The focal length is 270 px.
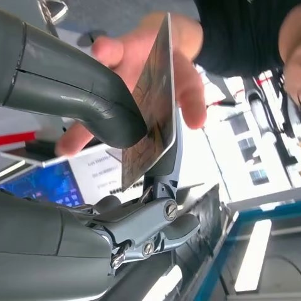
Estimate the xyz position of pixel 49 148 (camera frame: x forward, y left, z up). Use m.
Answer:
(1.264, 0.477, 0.010)

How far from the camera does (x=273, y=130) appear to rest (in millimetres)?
1888

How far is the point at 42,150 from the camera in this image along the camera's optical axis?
48.57 inches

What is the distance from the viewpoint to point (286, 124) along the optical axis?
1.888 metres

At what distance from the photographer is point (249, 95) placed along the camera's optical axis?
202.6 cm

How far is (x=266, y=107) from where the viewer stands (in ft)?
6.380

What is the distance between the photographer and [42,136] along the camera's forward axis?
4.445 feet

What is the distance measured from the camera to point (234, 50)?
71.6cm

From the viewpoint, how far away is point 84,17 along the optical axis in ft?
7.434

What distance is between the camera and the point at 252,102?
6.562ft

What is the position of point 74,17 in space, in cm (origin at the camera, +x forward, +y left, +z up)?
(220.9, 62.4, 109.5)
